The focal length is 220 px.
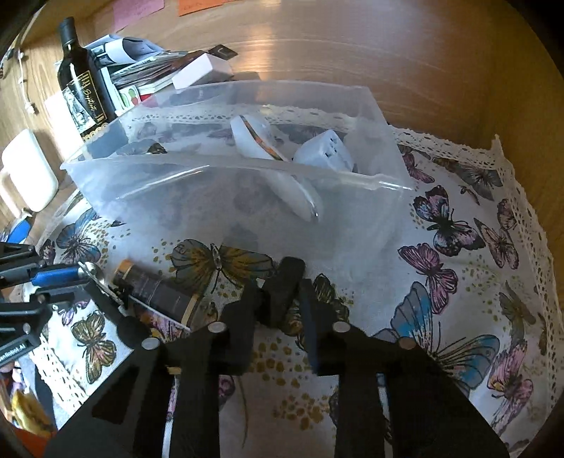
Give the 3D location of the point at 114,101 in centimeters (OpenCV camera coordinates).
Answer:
(-25.8, -21.0, 22.3)

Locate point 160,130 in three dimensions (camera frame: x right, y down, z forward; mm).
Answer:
(-175, -155, 265)

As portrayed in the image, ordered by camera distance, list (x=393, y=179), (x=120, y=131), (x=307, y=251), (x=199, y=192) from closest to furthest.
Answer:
(x=393, y=179)
(x=199, y=192)
(x=307, y=251)
(x=120, y=131)

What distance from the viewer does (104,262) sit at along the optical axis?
0.14m

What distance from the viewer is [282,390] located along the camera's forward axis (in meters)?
0.09

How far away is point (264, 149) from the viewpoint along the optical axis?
6.14 inches

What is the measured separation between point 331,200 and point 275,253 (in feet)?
0.20

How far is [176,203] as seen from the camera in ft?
0.39

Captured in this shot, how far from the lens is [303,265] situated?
5.01 inches

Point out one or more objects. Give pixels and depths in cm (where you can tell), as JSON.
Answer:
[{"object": "cloth", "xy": [458, 247], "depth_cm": 13.1}, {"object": "white plug adapter", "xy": [323, 150], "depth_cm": 13.6}, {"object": "white mug", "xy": [26, 169]}, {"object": "dark bottle", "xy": [83, 81]}]

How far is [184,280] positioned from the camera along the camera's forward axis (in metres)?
0.13

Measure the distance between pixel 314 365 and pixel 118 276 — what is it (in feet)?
0.45

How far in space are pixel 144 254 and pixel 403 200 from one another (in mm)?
163

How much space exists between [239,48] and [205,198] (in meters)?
0.31

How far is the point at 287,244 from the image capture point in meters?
0.12

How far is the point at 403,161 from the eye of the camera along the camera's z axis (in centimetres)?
7.7

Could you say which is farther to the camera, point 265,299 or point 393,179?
point 265,299

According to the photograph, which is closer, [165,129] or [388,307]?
[388,307]
